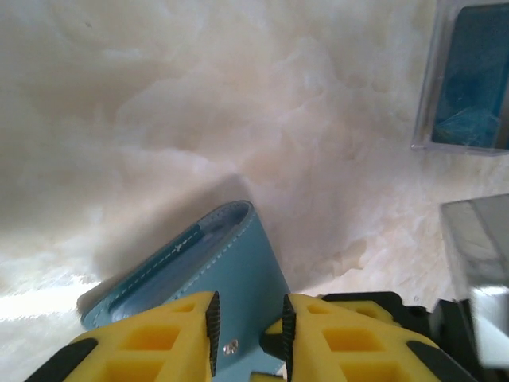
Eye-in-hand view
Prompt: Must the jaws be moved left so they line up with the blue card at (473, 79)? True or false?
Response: False

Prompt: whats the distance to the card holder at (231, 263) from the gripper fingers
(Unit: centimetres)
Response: 3.8

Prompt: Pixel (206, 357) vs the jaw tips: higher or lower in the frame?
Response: Lower

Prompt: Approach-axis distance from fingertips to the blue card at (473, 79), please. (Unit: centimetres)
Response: 16.0

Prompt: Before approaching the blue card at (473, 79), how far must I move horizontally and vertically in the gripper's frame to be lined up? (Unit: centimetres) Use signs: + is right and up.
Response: [15.4, 4.9]

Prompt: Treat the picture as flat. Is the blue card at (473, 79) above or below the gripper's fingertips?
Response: Above

